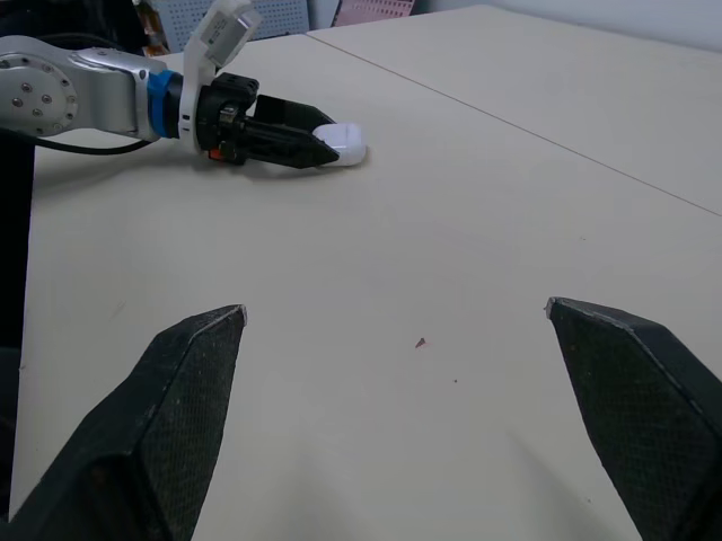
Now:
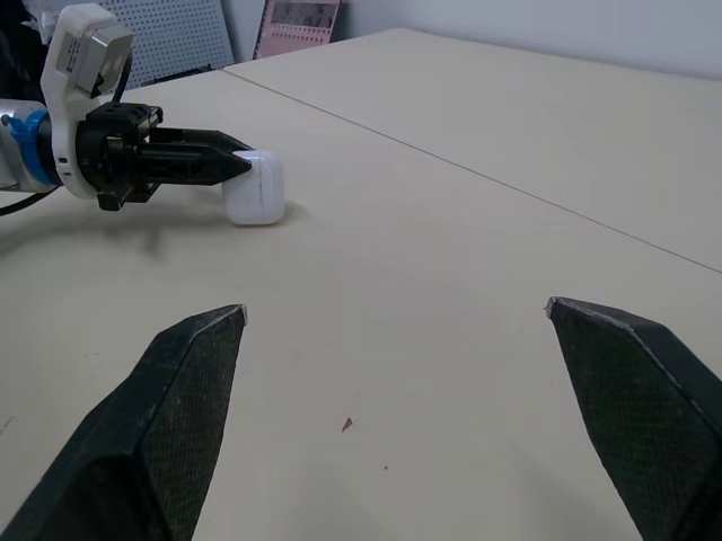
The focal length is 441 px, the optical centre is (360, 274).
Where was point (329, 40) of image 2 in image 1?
[410, 13]
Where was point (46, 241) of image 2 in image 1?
[147, 172]
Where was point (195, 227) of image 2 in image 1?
[280, 174]
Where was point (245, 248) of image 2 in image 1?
[326, 198]
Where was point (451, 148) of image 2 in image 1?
[529, 128]
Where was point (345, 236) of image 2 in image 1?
[420, 197]
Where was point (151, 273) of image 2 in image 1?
[240, 209]
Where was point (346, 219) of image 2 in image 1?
[422, 182]
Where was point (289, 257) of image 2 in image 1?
[366, 210]
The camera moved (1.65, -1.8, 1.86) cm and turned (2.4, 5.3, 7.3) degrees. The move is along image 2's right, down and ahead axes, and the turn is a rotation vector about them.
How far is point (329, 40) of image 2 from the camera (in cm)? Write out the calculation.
In image 1: (410, 13)
Lens distortion: small
With the camera's turn undone = (410, 13) rotated by (-2.4, -5.3, -7.3) degrees = (337, 36)
Disparity in x = 337 − 329 = 8 px, too small to triangulate
Depth by eye ≈ 100.4 cm
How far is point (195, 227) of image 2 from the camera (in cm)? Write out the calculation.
In image 1: (280, 174)
Lens distortion: small
With the camera's turn undone = (280, 174) rotated by (-2.4, -5.3, -7.3) degrees = (227, 205)
Disparity in x = 227 − 195 = 32 px
Pixels from centre = 227 − 360 = -133 px
Depth = (focal length × move right − pixels from centre × move ahead) / disparity = (441 × 1.65 − (-133) × 1.86) / 32 = (727.65 − (-247.38)) / 32 = 975.03 / 32 = 30.5 cm
